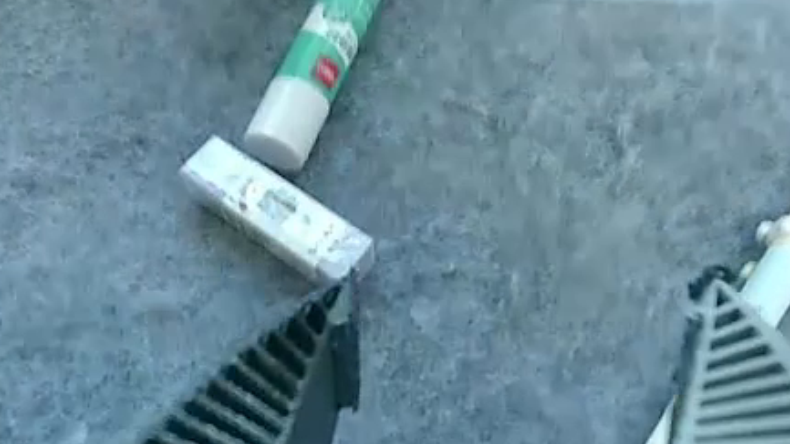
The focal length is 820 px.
How far are the green-and-white glue stick at (312, 74) and the small white eraser at (276, 209) from each other?
4.6 cm
From this photo, how wide is the small white eraser at (276, 209)?
1.9 cm
